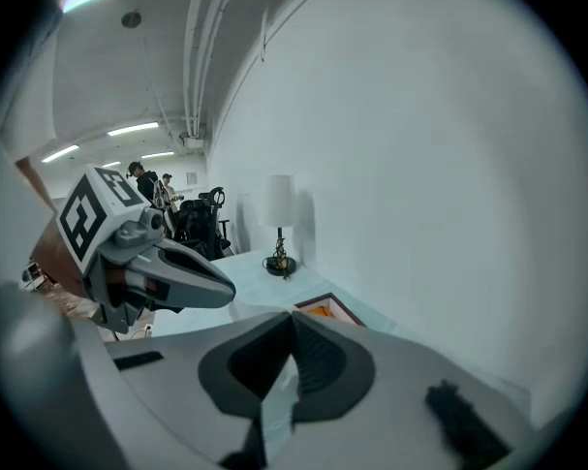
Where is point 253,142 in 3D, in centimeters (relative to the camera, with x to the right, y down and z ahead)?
(-28.8, -66.0, 92.6)

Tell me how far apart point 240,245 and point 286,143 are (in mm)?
1338

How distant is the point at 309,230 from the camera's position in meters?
0.589

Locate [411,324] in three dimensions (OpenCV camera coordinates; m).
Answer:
(0.310, 0.234, 0.289)

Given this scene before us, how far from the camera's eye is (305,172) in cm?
54.6

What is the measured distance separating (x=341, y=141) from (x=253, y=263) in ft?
2.029

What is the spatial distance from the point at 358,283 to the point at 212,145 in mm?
3561

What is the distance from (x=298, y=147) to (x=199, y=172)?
201.68 inches

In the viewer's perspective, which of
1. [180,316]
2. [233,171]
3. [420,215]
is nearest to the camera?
[420,215]

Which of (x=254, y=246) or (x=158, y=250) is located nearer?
(x=158, y=250)

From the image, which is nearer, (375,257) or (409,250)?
(409,250)

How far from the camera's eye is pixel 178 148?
349.7 cm

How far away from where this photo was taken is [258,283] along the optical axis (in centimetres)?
53.3

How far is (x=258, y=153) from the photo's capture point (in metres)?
0.879

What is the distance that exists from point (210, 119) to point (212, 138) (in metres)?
0.618

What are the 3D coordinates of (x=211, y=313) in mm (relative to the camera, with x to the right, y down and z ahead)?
(-251, 240, 378)

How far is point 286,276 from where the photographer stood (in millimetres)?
564

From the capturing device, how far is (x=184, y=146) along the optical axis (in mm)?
3477

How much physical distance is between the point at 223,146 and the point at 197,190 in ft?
10.941

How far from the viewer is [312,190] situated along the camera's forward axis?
53.5 centimetres

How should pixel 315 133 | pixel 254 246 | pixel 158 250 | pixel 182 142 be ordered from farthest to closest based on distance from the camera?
pixel 182 142
pixel 254 246
pixel 315 133
pixel 158 250

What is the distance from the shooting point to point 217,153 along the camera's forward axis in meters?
2.254

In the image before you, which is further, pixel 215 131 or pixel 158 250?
pixel 215 131
